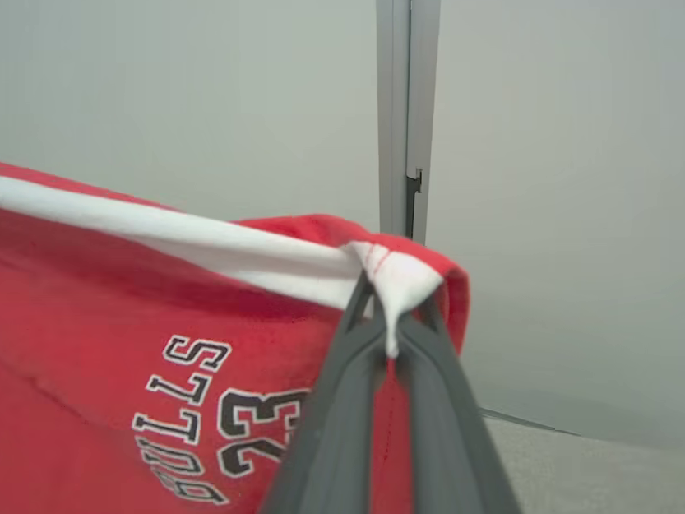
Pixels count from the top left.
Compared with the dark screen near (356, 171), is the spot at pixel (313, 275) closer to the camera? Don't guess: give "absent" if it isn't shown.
absent
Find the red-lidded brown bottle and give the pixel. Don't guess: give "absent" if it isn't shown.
absent
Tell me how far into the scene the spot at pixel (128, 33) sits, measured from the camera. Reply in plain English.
Roughly 56.3 centimetres.
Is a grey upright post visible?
Yes
